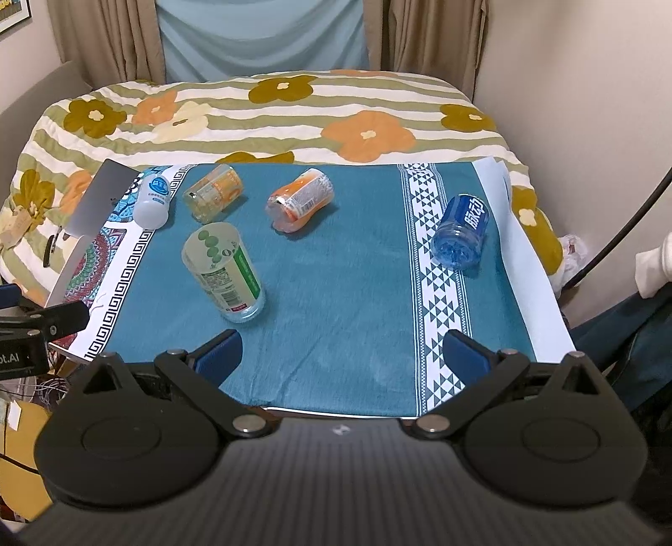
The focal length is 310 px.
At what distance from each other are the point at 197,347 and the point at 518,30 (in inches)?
54.50

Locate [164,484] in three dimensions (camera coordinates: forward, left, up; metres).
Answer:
(0.035, 0.029, -0.037)

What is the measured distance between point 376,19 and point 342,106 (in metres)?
0.64

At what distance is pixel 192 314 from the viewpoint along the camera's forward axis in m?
0.36

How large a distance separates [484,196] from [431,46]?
122.2 centimetres

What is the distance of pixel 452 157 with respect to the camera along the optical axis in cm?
80.7

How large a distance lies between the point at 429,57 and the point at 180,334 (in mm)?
1580

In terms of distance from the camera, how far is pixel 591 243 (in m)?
0.67

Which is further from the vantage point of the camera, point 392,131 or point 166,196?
point 392,131

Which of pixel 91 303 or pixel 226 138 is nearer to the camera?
pixel 91 303

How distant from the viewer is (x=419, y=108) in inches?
40.47

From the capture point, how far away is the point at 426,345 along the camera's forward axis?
0.33 meters

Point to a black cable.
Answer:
(618, 235)

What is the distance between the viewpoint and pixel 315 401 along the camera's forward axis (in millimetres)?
297

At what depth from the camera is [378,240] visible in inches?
16.77

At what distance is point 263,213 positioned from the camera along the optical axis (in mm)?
460

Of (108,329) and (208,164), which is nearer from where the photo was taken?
(108,329)

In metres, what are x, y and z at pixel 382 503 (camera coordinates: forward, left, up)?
(0.036, -0.007, -0.037)
